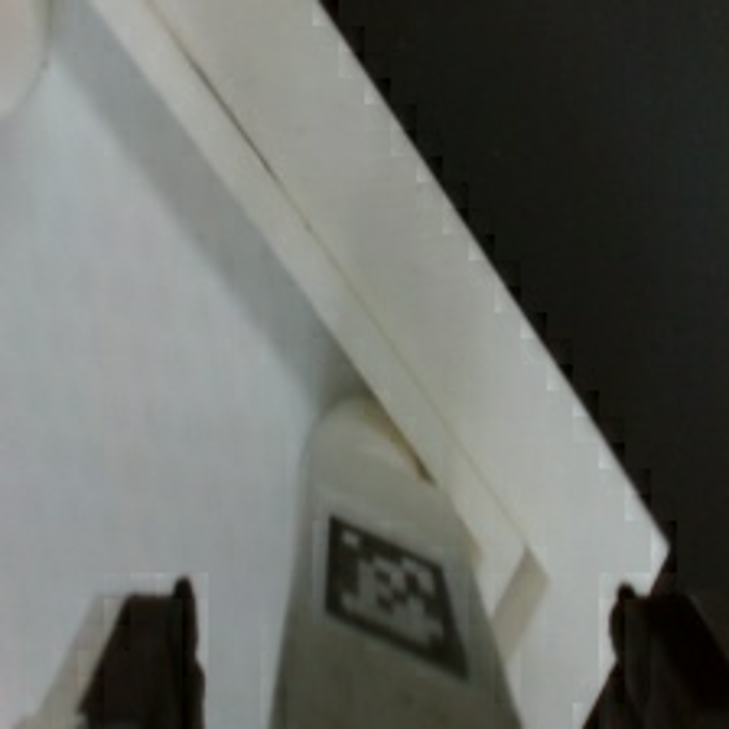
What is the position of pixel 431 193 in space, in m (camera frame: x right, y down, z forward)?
(0.012, -0.019, 0.104)

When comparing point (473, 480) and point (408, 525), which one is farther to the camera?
point (473, 480)

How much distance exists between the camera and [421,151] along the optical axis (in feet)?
0.429

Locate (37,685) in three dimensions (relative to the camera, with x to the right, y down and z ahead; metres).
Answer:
(-0.089, 0.049, 0.138)

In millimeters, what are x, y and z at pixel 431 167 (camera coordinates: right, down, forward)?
(16, -28, 132)

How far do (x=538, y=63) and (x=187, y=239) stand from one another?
0.091 meters

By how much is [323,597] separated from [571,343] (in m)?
0.094

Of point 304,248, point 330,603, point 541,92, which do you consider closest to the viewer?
point 330,603

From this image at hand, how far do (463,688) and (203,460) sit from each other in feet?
0.283

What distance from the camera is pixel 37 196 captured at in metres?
0.126

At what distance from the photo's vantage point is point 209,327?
0.130 m

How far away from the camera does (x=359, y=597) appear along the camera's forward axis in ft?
0.235

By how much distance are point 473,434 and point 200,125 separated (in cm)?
6.6

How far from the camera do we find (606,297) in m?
0.137

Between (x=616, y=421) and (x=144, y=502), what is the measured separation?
0.127 m

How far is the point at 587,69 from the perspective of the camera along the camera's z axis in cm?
13.1

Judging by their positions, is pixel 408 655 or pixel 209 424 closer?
pixel 408 655

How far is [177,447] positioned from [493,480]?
8.0 cm

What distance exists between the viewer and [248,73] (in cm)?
10.0

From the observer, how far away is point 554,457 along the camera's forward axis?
0.111 metres

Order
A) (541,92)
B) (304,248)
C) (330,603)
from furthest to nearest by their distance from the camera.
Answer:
(541,92), (304,248), (330,603)

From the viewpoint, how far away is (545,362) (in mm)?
109

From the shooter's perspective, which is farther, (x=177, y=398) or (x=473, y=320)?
(x=177, y=398)
